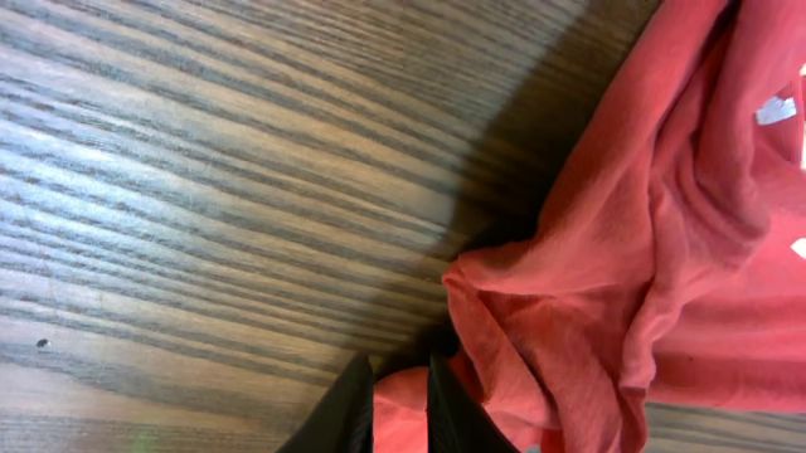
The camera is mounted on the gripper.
What about the small white tag located at (x=776, y=111), within 6 centimeters of the jaw tips? Answer yes or no. no
